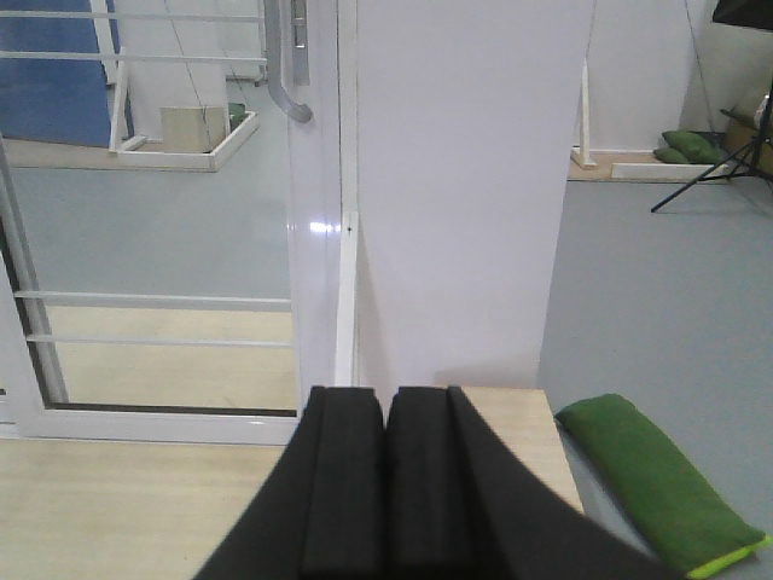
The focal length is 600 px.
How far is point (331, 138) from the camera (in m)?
1.09
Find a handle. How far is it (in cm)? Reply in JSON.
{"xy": [274, 54], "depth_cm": 98.5}
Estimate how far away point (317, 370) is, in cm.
129.1
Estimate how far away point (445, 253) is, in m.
1.18
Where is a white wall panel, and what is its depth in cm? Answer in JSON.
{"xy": [459, 181], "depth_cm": 112.0}
